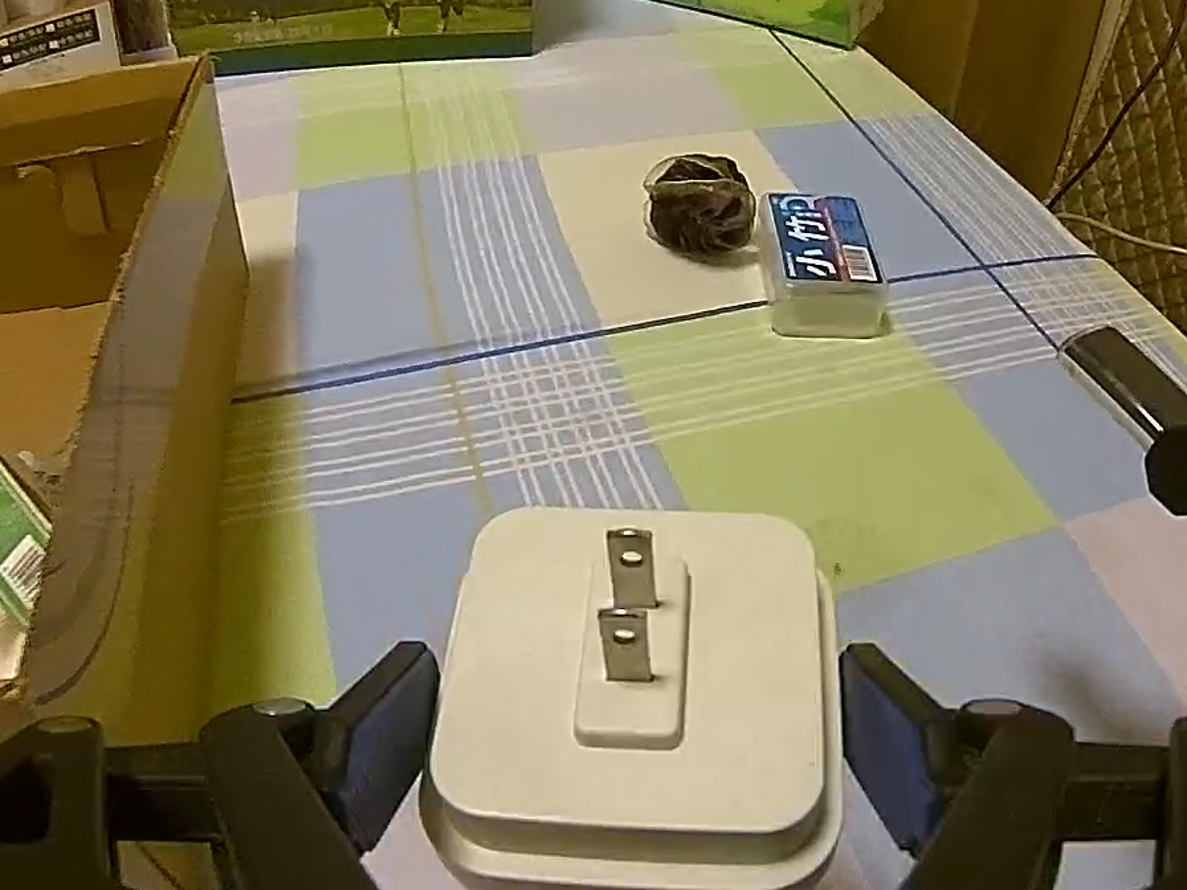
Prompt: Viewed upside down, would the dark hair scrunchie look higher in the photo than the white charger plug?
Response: No.

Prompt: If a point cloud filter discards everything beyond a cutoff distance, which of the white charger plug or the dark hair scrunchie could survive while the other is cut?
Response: The white charger plug.

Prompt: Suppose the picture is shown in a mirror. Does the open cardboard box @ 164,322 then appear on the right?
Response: Yes.

